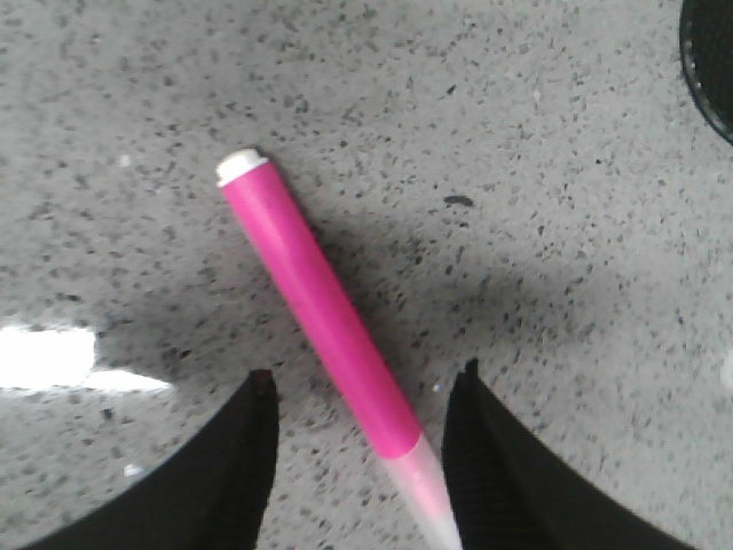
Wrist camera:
Estimate how far the pen at (x=309, y=298) sits to the left or right of the gripper tips.
1.5 centimeters to the left
What's the approach-axis offset to the pen at (x=309, y=298) from the fingertips?
A. 4.5 centimeters B. 6.9 centimeters
A
